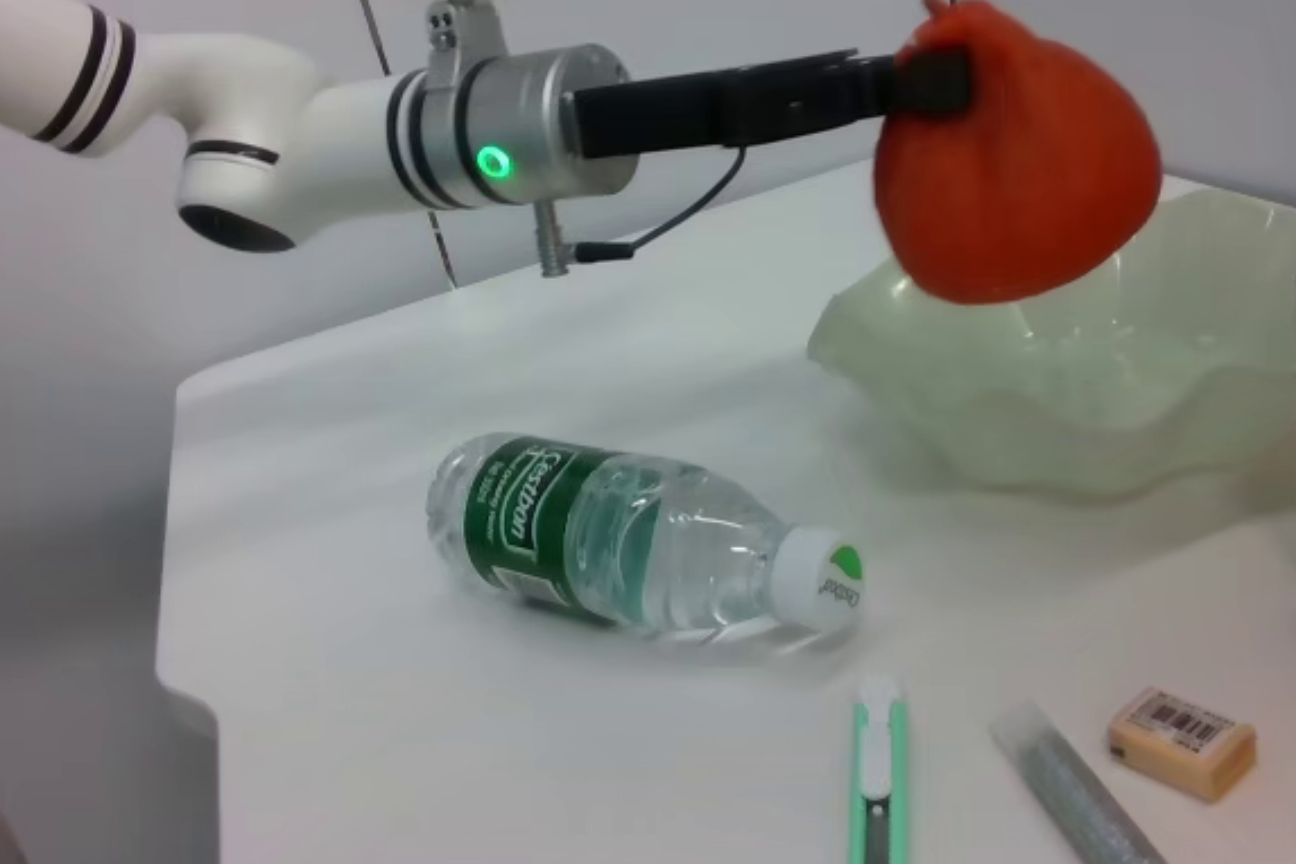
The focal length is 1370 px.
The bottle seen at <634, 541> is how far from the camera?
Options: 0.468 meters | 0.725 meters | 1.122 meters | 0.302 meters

0.468 meters

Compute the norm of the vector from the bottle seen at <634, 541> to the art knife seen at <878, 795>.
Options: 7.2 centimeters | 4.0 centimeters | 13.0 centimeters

13.0 centimeters

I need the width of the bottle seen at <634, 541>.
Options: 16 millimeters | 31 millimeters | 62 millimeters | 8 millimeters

62 millimeters

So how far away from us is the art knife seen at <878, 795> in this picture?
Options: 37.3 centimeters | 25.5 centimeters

37.3 centimeters

